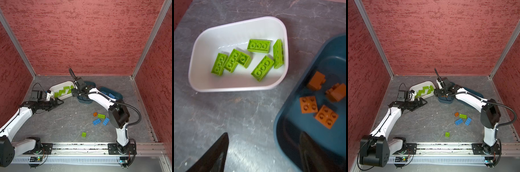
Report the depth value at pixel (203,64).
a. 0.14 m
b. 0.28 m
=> b
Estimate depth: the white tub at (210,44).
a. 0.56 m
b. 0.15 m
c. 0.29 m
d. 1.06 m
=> c
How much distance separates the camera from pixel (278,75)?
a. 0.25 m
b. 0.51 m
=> a
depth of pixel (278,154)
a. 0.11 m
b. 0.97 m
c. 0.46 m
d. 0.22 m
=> d
